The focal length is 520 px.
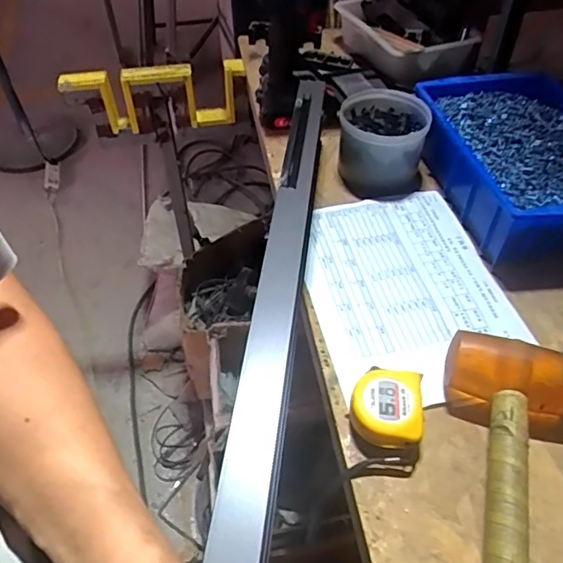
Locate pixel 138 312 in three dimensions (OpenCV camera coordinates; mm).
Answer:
(-484, 107, 1781)

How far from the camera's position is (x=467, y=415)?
482 millimetres

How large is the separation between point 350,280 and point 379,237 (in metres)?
0.080

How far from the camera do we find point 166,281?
1.600 m

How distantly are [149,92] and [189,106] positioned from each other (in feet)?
0.275

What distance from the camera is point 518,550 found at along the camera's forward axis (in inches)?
14.46

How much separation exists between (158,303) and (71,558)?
1.396m

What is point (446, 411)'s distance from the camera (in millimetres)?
488

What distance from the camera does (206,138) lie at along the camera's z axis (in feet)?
7.593

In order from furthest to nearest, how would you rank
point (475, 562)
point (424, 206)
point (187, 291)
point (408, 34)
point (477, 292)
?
point (187, 291)
point (408, 34)
point (424, 206)
point (477, 292)
point (475, 562)

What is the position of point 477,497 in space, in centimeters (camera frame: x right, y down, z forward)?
(16.2, 17.9, 43.6)

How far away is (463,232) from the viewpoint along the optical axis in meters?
0.633

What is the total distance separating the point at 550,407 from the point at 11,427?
418mm

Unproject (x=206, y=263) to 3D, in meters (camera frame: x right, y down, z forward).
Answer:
(-0.203, -0.049, 1.417)

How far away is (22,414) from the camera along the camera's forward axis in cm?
29.8

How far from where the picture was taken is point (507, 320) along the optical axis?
0.559 m

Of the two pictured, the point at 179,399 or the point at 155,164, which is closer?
the point at 179,399

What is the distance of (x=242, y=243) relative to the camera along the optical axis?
4.389ft

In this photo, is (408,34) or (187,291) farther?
(187,291)

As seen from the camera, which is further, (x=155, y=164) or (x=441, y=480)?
(x=155, y=164)

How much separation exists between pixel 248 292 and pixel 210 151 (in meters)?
1.202

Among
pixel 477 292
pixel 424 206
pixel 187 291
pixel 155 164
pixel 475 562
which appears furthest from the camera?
pixel 155 164

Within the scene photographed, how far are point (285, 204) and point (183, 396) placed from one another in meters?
1.070
